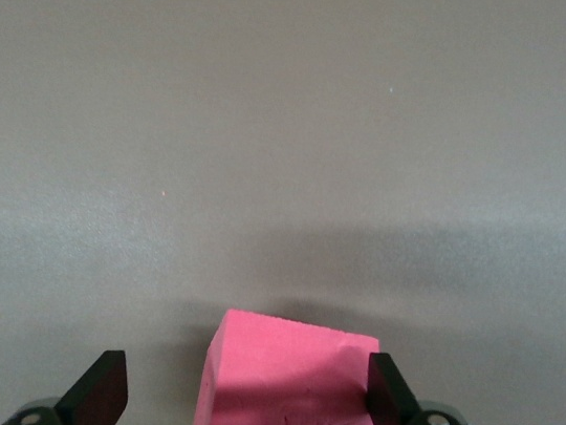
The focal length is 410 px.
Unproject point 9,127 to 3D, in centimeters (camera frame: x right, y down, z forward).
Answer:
(-14.0, -4.4, 20.4)

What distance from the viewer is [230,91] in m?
0.210

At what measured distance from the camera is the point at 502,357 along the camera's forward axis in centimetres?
20.4

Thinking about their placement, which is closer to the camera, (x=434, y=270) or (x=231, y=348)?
(x=231, y=348)

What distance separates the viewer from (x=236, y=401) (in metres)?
0.139

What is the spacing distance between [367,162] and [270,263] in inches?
2.81

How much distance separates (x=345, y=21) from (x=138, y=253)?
161 mm

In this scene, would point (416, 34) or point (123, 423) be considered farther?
point (416, 34)

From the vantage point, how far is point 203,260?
7.96 inches

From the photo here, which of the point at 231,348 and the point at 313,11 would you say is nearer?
the point at 231,348

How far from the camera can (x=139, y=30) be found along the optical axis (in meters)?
0.211

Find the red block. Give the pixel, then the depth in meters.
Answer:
(283, 396), 0.142 meters

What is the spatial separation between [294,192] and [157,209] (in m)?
0.069

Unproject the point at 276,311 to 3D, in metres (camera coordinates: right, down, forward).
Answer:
(-0.003, 0.049, 0.201)

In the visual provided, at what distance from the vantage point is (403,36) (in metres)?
0.217

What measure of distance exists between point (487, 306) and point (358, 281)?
6.7cm

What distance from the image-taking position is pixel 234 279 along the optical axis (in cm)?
20.2

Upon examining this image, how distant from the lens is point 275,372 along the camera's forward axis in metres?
0.145
